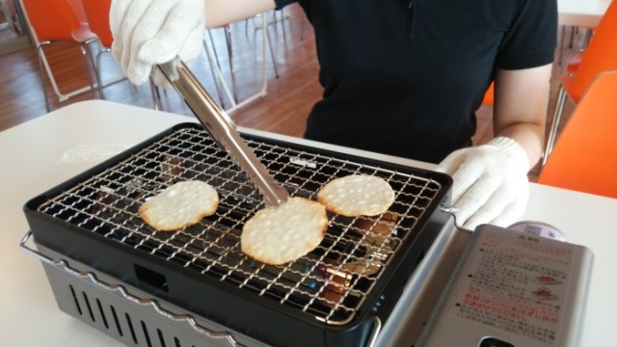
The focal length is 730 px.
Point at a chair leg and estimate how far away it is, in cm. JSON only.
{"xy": [554, 123], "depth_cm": 173.3}
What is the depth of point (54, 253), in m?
0.717
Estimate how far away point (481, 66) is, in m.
1.078
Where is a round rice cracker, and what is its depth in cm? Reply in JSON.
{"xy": [284, 231], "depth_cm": 69.1}
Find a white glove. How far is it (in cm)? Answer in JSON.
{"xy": [488, 182], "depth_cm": 80.8}
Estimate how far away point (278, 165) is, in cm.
81.0
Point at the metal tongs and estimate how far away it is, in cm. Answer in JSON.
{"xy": [222, 130], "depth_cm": 72.5}
